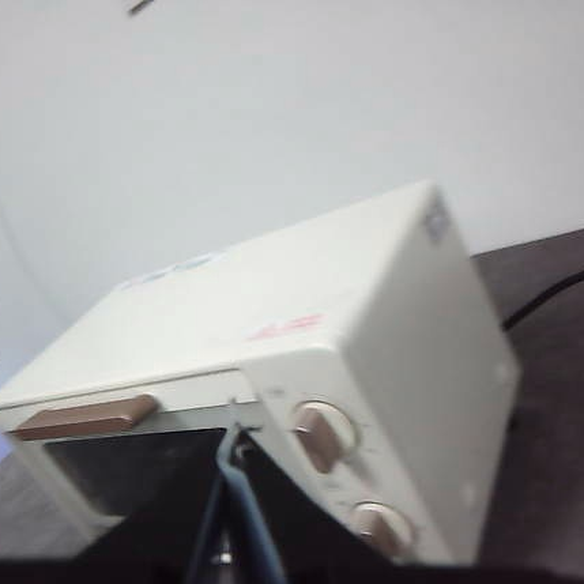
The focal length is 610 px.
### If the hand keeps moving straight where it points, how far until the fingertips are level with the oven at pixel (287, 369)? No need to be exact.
0.18 metres

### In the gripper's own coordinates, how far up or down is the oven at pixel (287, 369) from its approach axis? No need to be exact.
down by 0.07 metres

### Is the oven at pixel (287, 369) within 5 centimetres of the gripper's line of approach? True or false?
false

